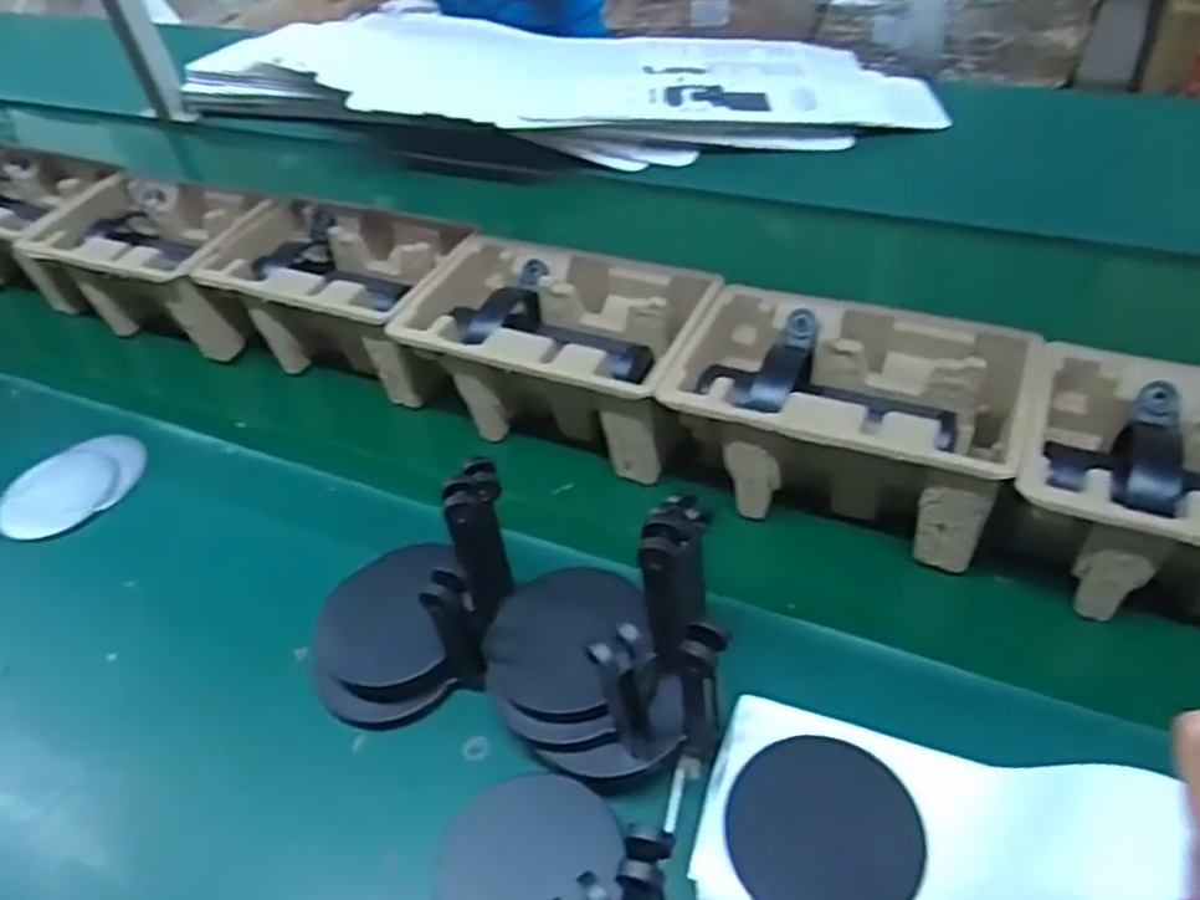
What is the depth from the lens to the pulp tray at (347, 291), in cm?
78.5
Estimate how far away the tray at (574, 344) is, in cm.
69.2
